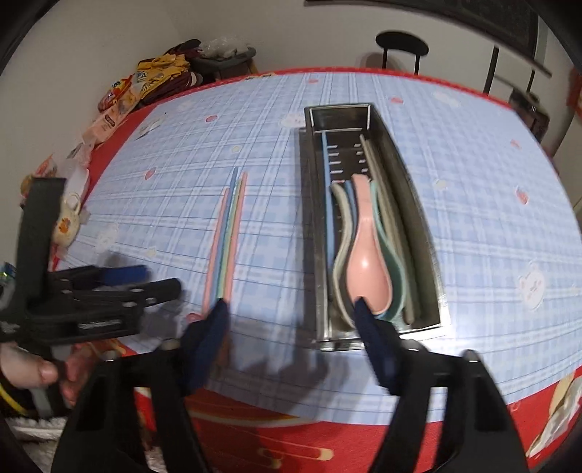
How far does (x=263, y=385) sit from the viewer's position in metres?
0.163

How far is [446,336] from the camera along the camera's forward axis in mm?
151

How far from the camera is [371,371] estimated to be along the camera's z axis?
15.4 cm

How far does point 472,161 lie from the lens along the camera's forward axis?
8.98 inches

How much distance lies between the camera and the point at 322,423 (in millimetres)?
139

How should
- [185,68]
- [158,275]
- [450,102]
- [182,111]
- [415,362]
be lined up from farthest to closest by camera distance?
[185,68]
[182,111]
[450,102]
[158,275]
[415,362]

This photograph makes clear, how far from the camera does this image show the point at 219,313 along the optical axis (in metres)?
0.095

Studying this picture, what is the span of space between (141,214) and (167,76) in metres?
0.739

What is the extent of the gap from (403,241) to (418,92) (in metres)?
0.364

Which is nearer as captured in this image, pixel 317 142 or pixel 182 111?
pixel 317 142

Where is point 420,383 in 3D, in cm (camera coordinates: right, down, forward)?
(4.2, 4.5, 5.2)

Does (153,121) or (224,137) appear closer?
(224,137)

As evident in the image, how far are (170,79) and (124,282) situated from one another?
858 millimetres

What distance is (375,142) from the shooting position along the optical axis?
0.260 m

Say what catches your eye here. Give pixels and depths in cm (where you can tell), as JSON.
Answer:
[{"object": "black stool", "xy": [400, 44]}, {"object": "steel utensil tray", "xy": [426, 233], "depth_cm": 15.7}]

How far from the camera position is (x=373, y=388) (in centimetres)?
14.6

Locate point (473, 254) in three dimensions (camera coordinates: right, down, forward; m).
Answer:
(0.192, 0.013, 0.176)

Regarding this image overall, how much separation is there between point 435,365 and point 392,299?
0.097 m
